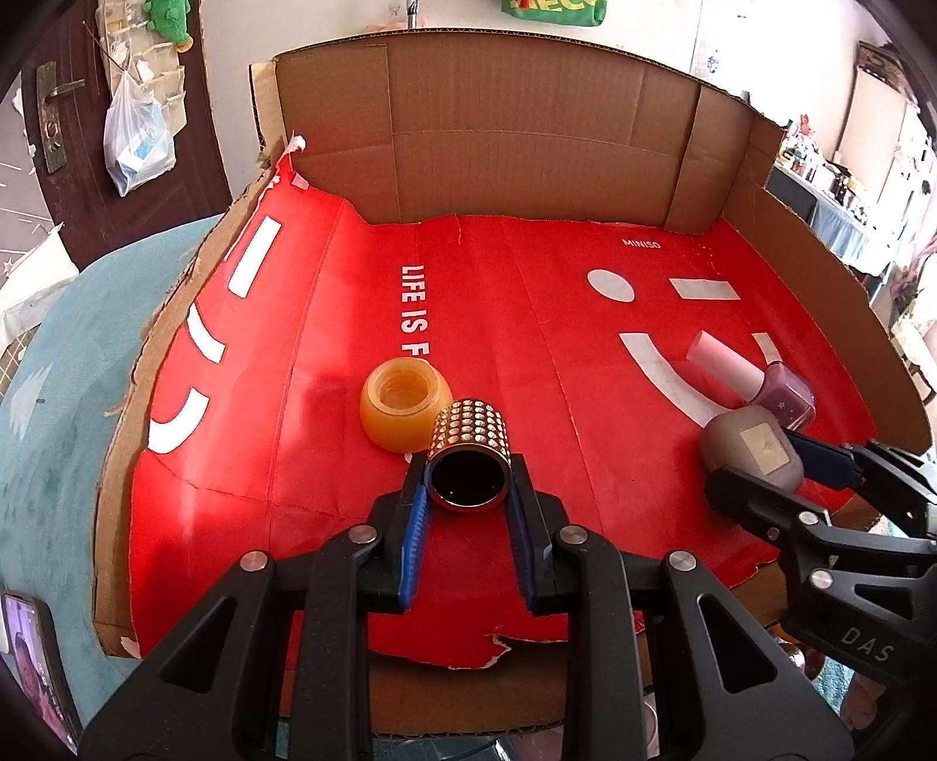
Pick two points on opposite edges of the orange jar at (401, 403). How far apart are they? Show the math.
True span: about 3.7 cm
Edges: (379, 447), (424, 360)
Span in pixels = sqrt((424 - 379)^2 + (447 - 360)^2) = 98 px
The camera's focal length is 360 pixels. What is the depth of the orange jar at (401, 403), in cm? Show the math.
Distance = focal length * true span / span in pixels = 360 * 3.7 / 98 = 13.6 cm
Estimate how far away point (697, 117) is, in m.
0.173
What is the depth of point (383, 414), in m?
0.124
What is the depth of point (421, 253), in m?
0.214
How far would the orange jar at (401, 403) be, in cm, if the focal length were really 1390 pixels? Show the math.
Distance = focal length * true span / span in pixels = 1390 * 3.7 / 98 = 52.5 cm
